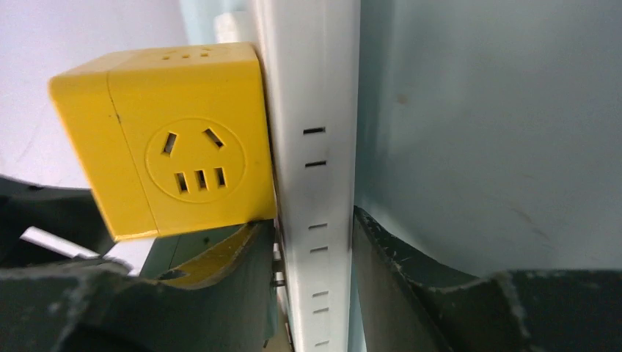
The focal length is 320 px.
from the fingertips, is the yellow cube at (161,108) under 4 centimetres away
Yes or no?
No
